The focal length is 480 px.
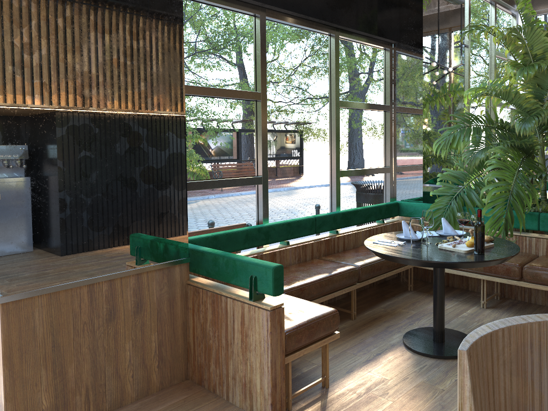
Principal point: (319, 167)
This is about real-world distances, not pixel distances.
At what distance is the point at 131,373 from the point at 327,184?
8.18ft

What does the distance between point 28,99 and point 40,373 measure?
1375mm

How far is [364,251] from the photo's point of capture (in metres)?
4.49

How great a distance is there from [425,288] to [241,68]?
113 inches

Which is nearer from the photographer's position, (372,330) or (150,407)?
(150,407)

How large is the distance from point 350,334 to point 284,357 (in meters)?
1.26

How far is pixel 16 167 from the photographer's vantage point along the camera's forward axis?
229cm

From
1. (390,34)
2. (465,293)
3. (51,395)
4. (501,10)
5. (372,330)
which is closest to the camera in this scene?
(51,395)

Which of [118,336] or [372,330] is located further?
[372,330]

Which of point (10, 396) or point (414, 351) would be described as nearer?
point (10, 396)

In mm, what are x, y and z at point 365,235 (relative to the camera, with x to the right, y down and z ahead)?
(470, 692, 4854)

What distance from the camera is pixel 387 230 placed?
5153mm

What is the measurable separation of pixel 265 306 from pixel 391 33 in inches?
144

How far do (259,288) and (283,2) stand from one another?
2480 millimetres

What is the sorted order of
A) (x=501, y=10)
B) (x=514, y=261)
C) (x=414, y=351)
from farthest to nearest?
(x=501, y=10) → (x=514, y=261) → (x=414, y=351)

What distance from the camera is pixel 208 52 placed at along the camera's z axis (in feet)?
11.9

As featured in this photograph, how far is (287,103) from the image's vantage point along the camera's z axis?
14.0ft

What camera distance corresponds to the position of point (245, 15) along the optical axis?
387 centimetres

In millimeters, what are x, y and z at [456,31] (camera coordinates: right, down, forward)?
(1651, -1645, 5740)

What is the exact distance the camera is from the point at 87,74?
253cm

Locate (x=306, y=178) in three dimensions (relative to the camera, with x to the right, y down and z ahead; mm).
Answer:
(-121, 103, 4462)

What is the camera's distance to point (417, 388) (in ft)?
9.45

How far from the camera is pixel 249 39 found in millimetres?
3909
